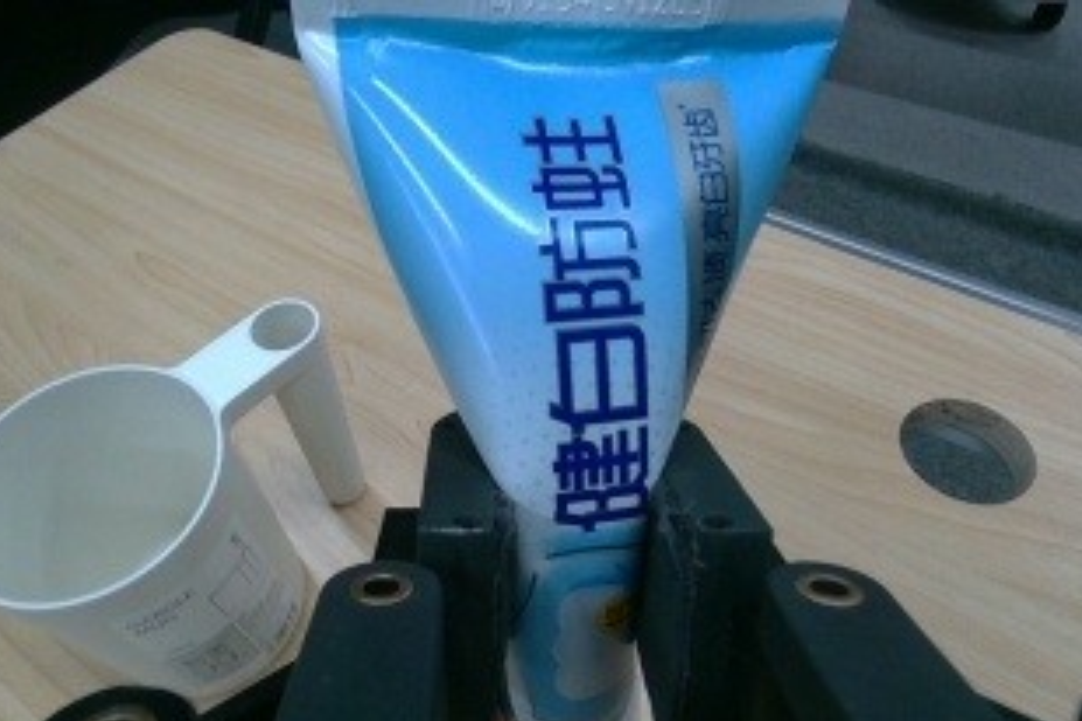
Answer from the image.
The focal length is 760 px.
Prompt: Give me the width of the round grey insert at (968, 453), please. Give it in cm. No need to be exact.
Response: approximately 5 centimeters

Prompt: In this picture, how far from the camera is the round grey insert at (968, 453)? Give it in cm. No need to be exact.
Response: approximately 30 centimeters

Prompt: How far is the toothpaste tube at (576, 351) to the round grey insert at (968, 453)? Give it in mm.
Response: approximately 288 millimeters

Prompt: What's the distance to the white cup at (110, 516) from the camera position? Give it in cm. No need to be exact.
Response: approximately 25 centimeters

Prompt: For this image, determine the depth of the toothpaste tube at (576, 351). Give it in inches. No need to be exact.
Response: approximately 3 inches

